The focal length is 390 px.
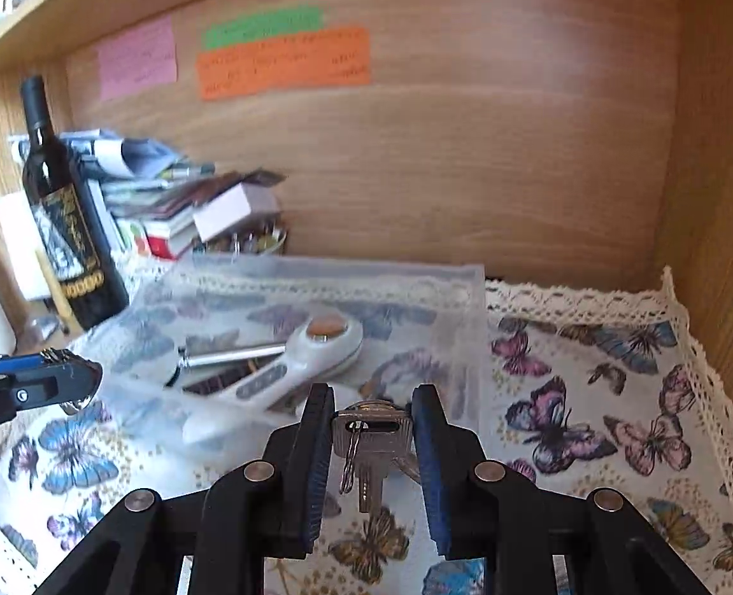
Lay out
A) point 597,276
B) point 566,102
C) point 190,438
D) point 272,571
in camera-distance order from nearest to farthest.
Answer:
point 272,571, point 190,438, point 566,102, point 597,276

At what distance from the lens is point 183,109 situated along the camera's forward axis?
40.7 centimetres

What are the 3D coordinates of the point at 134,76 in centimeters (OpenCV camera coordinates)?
(-30.5, -29.0, 39.0)

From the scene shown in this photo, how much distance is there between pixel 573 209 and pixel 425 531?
33.8 cm

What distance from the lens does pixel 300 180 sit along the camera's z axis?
42.7 cm

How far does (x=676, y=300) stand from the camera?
0.264 meters

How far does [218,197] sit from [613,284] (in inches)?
17.72

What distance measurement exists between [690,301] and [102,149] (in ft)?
1.908

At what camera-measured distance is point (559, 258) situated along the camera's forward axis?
15.65 inches

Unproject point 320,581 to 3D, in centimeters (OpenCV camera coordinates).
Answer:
(-2.5, 14.8, 16.6)

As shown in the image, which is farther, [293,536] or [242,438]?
[242,438]

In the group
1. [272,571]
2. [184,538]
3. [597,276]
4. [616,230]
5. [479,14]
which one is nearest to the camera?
[184,538]

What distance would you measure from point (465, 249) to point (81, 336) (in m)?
0.444

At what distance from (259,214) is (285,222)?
0.056 metres

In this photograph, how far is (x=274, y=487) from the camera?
72 millimetres

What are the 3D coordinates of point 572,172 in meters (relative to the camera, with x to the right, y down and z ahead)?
(0.208, -0.127, 0.346)

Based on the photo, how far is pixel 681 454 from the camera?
19.7 cm

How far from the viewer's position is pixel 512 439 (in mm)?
235

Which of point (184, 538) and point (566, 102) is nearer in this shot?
point (184, 538)

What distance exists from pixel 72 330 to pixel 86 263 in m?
0.103

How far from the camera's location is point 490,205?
39.0 cm

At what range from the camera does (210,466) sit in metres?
0.226

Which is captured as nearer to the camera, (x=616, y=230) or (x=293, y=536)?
(x=293, y=536)
